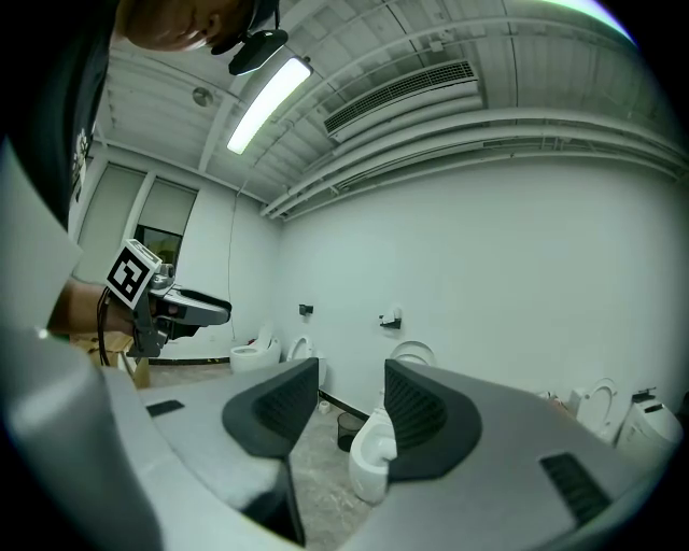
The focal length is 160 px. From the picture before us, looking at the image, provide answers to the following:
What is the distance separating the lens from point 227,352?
2210 mm

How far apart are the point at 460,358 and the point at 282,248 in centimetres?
297.3

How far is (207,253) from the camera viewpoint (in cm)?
201.4

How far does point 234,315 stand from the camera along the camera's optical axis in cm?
233.3

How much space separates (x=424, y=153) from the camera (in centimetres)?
123.9

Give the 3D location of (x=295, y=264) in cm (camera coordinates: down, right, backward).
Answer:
(-26.3, -79.1, -249.0)

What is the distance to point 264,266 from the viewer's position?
9.008 ft

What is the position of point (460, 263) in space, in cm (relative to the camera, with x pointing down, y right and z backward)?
(-14.1, 90.4, -112.8)

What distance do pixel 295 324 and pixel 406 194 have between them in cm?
218.4

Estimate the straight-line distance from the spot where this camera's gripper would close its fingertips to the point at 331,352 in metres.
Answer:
1.86

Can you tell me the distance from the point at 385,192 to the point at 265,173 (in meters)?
1.84

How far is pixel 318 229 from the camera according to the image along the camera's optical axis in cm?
227.5

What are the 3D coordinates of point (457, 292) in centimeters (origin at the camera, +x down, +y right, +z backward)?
(8.7, 86.1, -111.6)

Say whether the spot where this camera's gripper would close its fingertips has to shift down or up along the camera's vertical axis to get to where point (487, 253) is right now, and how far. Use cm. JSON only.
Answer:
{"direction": "up", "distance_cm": 26.4}

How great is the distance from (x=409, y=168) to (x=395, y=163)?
0.539 feet

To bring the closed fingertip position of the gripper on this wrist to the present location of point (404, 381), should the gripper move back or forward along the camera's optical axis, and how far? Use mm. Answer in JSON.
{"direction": "back", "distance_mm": 26}

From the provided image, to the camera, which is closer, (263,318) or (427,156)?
(427,156)

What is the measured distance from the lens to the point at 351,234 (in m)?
1.87

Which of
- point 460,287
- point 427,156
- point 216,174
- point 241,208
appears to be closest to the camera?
point 460,287

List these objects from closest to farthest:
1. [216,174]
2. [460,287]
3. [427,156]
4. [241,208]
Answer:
[460,287] < [427,156] < [216,174] < [241,208]

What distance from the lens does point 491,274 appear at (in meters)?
0.97

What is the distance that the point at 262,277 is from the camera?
271.8cm

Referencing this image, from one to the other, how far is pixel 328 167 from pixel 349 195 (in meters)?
0.46

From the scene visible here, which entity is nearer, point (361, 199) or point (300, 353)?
point (300, 353)

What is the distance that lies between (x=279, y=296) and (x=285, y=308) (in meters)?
0.30

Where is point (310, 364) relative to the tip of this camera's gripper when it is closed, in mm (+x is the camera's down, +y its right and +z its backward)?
(2, -16, 8)

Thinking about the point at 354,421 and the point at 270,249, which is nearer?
the point at 354,421
